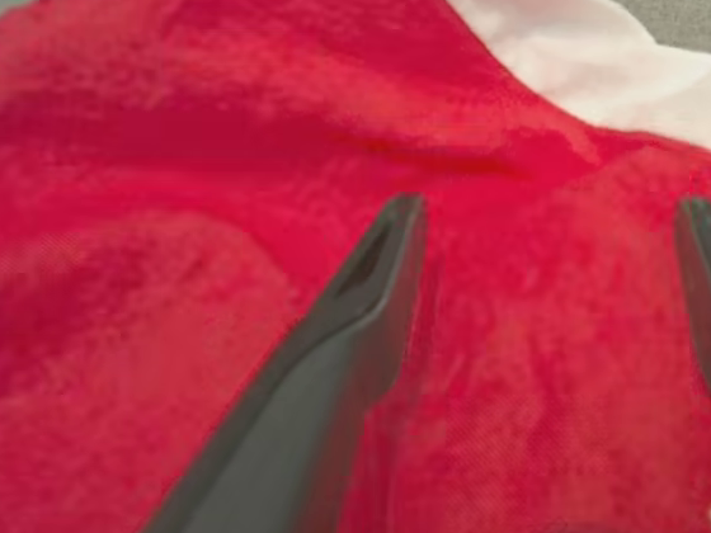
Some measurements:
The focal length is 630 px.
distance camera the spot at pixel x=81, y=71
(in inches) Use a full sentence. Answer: The z-distance from the camera to the spot at pixel x=81, y=71 is 5.1 inches.
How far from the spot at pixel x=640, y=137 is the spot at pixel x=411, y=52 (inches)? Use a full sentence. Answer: Between the spot at pixel x=411, y=52 and the spot at pixel x=640, y=137, the distance is 2.0 inches.
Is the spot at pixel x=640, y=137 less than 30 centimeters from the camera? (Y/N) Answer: Y
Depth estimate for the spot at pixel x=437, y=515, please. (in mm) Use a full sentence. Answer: The spot at pixel x=437, y=515 lies at roughly 87 millimeters from the camera.
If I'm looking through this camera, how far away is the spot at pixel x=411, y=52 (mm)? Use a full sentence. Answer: The range from the camera to the spot at pixel x=411, y=52 is 130 millimeters.
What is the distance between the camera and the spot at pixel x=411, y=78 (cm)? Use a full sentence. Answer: The camera is separated from the spot at pixel x=411, y=78 by 13.1 centimeters.
